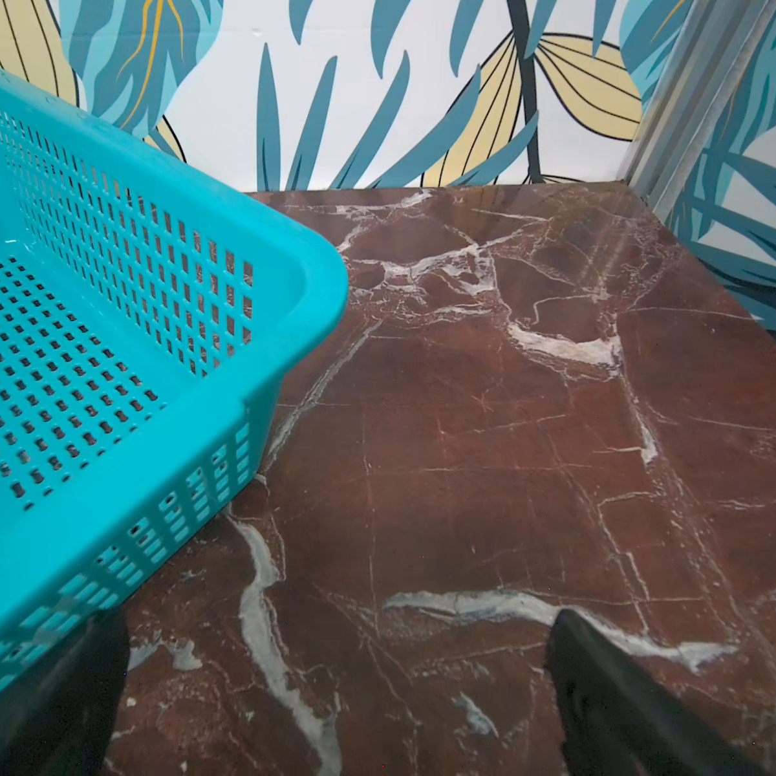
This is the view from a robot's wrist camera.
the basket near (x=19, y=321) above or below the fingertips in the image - above
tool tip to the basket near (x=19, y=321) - 11.2in
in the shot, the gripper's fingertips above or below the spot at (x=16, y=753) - above
